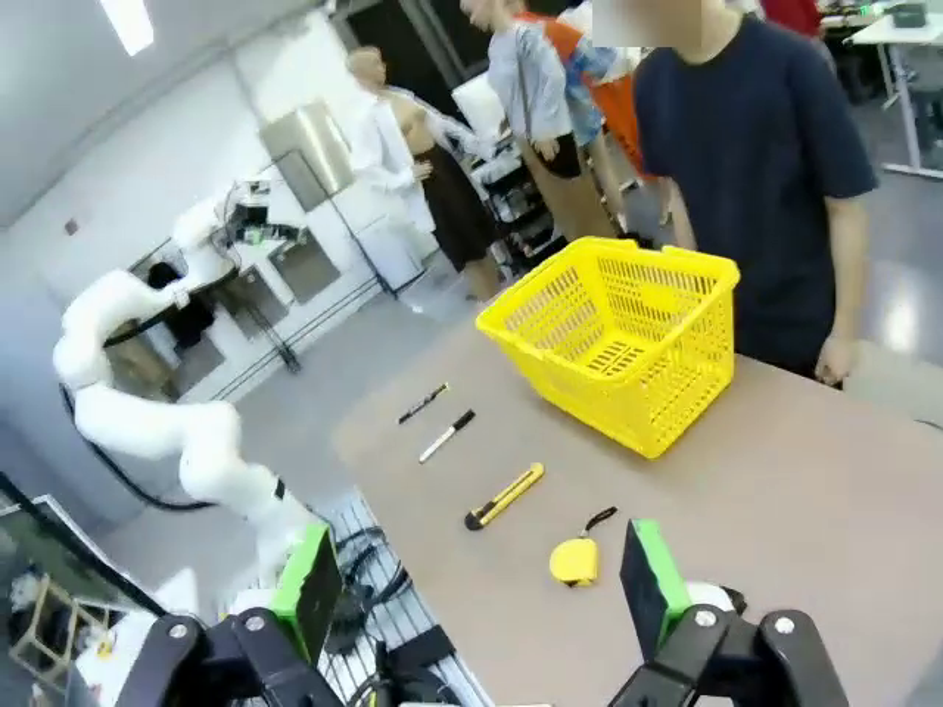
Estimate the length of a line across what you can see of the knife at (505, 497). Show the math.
Actual span ≈ 14.3 cm
Edge pixels: (466, 527), (542, 470)
Span in the image = sqrt((542 - 466)^2 + (527 - 470)^2) = 95 px
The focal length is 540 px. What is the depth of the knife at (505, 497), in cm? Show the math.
Depth = focal length * actual span / span in the image = 540 * 14.3 / 95 = 81.3 cm
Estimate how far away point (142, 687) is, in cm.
7.7
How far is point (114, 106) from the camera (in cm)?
302.4
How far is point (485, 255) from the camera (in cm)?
262.7
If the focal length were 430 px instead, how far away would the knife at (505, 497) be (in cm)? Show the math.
Depth = focal length * actual span / span in the image = 430 * 14.3 / 95 = 64.7 cm
